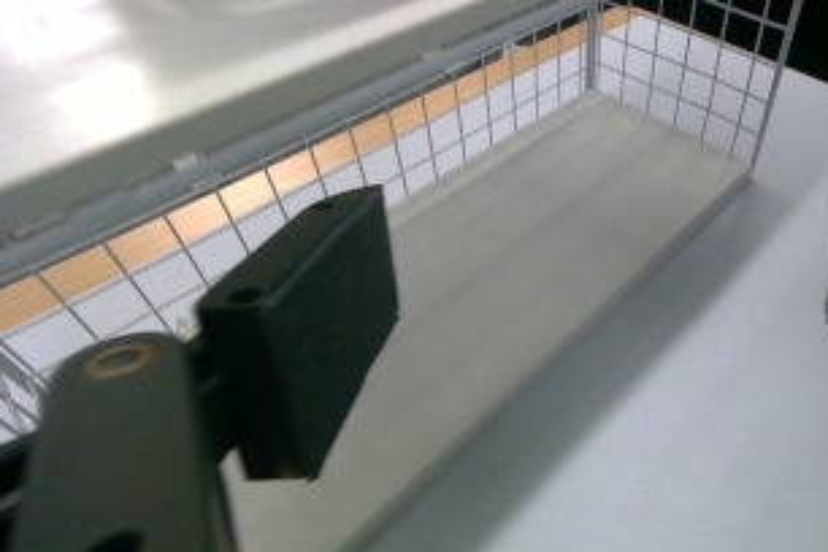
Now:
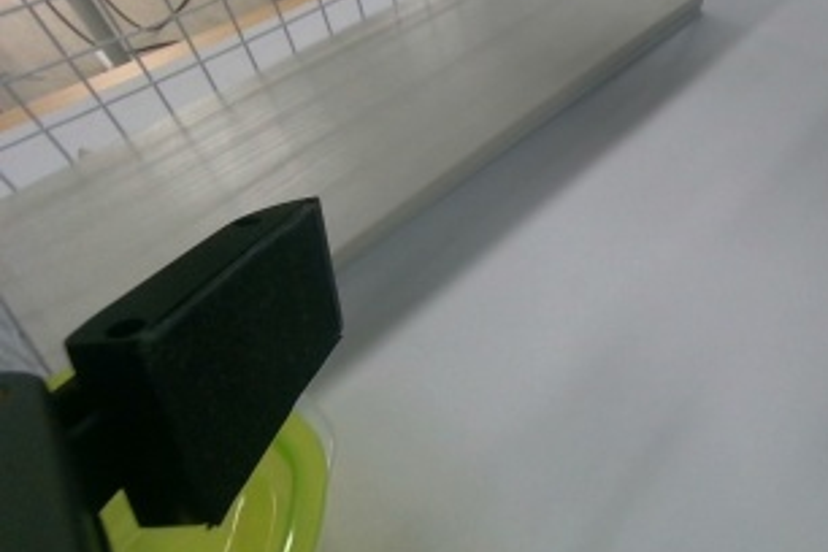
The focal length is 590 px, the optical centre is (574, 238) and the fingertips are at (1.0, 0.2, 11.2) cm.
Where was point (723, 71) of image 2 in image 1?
[777, 251]
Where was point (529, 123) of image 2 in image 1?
[599, 312]
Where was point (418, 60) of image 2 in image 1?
[491, 234]
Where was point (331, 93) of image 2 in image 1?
[413, 266]
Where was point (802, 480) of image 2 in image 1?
out of view
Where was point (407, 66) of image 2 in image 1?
[481, 240]
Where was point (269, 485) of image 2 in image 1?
out of view
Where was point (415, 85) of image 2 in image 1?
[492, 264]
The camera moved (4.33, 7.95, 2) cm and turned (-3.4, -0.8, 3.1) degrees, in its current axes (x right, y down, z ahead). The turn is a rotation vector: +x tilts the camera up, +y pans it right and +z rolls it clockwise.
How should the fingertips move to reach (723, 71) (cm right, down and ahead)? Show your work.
Same point in image 1: (777, 251)
Lens distortion: small
Without the rotation = (777, 251) rotated by (3.4, 0.8, -3.1) degrees = (786, 205)
Shift in y = 205 - 71 = 134 px
Pixels from centre = 205 - 238 = -33 px
Depth = (focal length * move down - pixels from centre * move ahead) / shift = (590 * 7.95 - (-33) * 2) / 134 = (4690.5 - (-66)) / 134 = 4756.5 / 134 = 35.5 cm
Right of the camera = (x - centre x) * depth / focal length = (723 - 574) * 35.5 / 590 = 9.0 cm
Down from the camera = (y - centre y) * depth / focal length = (71 - 238) * 35.5 / 590 = -10.0 cm
From the fingertips = (right, down, depth) - fingertips = (9.0, -10.0, 35.5) - (1.0, 0.2, 11.2) = (8.0, -10.2, 24.3) cm
Between the fingers? no
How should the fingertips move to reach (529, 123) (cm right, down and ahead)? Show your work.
Same point in image 1: (599, 312)
Lens distortion: small
Without the rotation = (599, 312) rotated by (3.4, 0.8, -3.1) degrees = (610, 275)
Shift in y = 275 - 123 = 152 px
Pixels from centre = 275 - 238 = 37 px
Depth = (focal length * move down - pixels from centre * move ahead) / shift = (590 * 7.95 - 37 * 2) / 152 = (4690.5 - 74) / 152 = 4616.5 / 152 = 30.4 cm
Right of the camera = (x - centre x) * depth / focal length = (529 - 574) * 30.4 / 590 = -2.3 cm
Down from the camera = (y - centre y) * depth / focal length = (123 - 238) * 30.4 / 590 = -5.9 cm
From the fingertips = (right, down, depth) - fingertips = (-2.3, -5.9, 30.4) - (1.0, 0.2, 11.2) = (-3.3, -6.1, 19.2) cm
Between the fingers? no
